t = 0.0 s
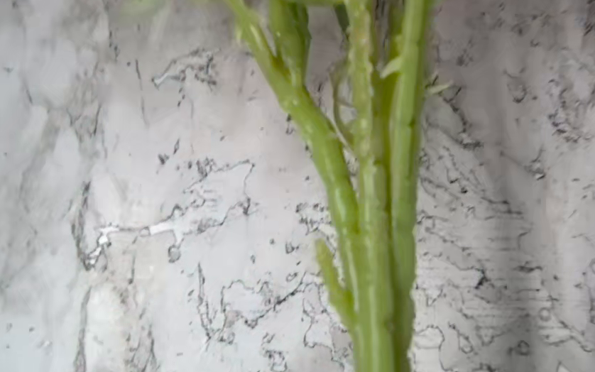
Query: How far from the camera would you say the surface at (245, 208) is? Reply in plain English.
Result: It's 206 mm away.
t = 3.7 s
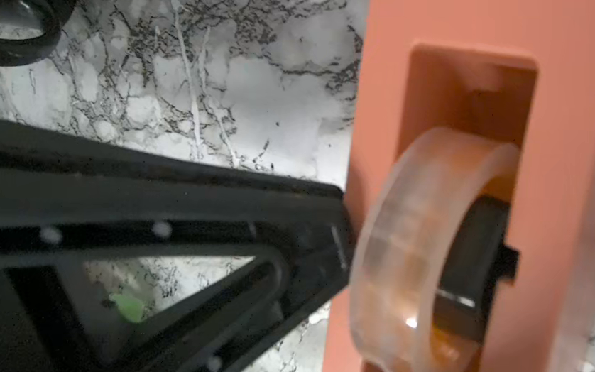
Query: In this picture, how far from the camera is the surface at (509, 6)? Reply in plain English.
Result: About 69 mm.
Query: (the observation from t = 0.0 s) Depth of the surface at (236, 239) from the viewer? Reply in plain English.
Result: Approximately 202 mm.
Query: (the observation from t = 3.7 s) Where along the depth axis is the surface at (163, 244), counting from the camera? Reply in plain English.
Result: Around 92 mm.
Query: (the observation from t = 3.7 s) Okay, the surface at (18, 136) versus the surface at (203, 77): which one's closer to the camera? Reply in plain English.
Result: The surface at (18, 136), it seems.
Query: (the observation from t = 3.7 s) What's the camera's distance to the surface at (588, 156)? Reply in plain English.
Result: Looks like 64 mm.
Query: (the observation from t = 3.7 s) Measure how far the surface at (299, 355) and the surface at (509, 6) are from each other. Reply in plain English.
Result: Roughly 162 mm.
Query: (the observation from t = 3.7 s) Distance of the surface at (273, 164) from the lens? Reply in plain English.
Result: About 202 mm.
